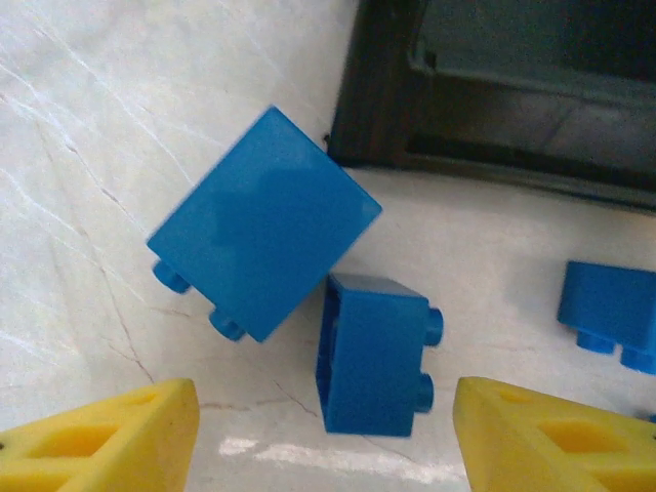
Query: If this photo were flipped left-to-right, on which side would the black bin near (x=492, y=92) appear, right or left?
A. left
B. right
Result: A.
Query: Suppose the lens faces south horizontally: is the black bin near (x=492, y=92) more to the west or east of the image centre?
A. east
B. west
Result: B.
